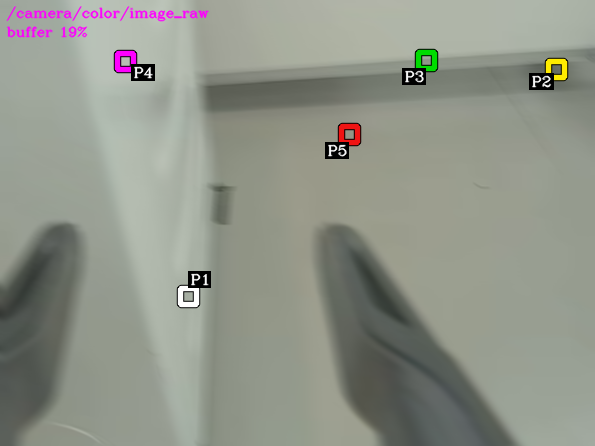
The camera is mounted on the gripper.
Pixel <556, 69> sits 39.7 inches from the camera.
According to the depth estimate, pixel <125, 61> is 11.4 inches from the camera.
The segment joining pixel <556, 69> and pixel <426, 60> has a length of 9.3 inches.
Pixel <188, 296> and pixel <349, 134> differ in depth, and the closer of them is pixel <188, 296>.
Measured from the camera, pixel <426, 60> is 35.4 inches away.
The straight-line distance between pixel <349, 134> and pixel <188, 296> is 18.5 inches.
